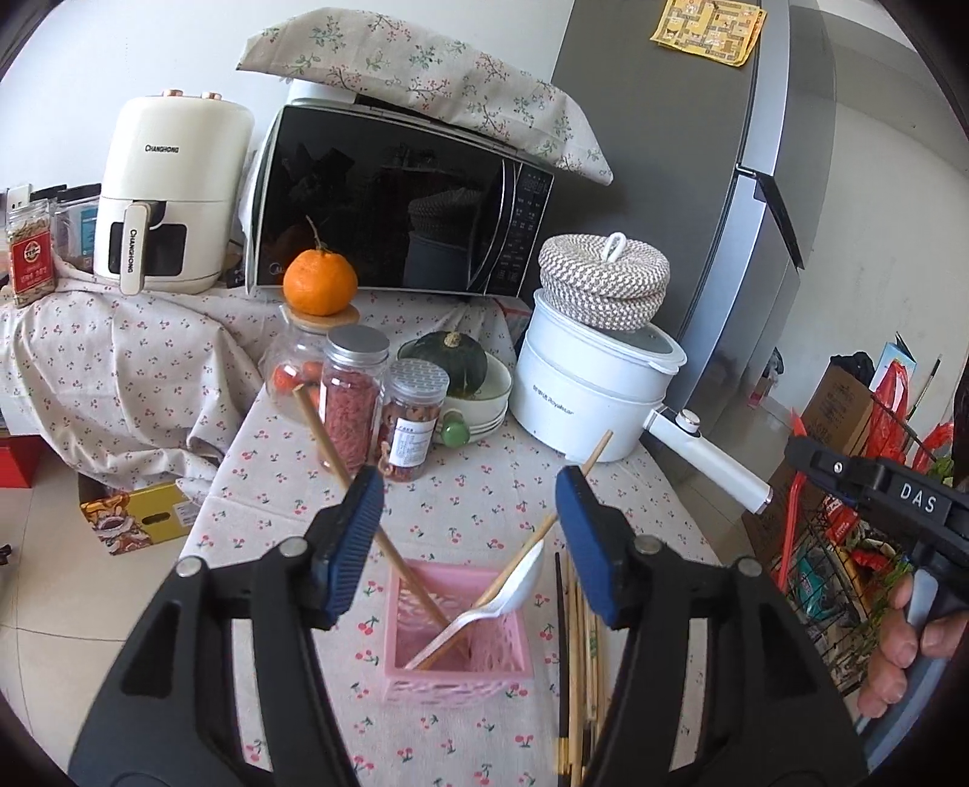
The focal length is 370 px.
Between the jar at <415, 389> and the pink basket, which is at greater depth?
That would be the jar.
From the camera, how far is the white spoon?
About 15.6 centimetres.
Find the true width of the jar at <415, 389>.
Somewhere near 5.2 centimetres.
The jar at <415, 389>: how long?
close to 12.9 centimetres
